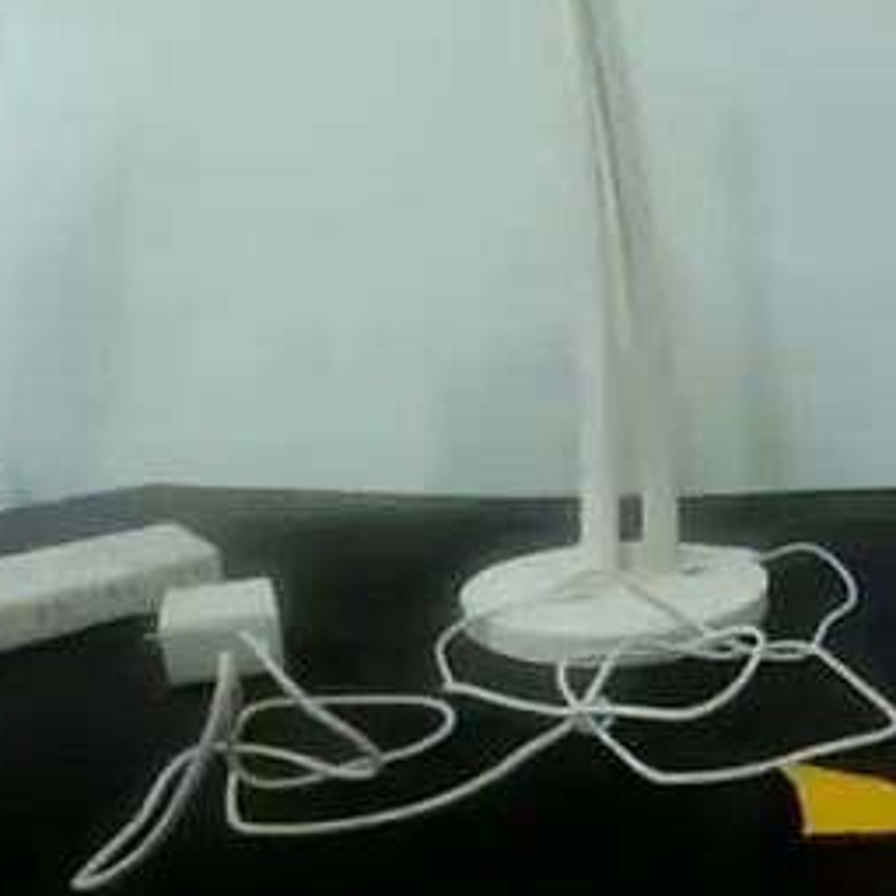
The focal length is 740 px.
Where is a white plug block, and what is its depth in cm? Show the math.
Pixel: (201, 621)
Opposite edges: (158, 640), (279, 620)
Size in pixels = √((279 − 158)² + (640 − 620)²) = 123 px
Physical size ≈ 5.1 cm
Depth = focal length × physical size ÷ size in pixels = 740 × 5.1 ÷ 123 = 30.7 cm
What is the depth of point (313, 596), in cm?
41.2
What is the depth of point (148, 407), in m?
1.040
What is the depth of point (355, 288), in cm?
78.6
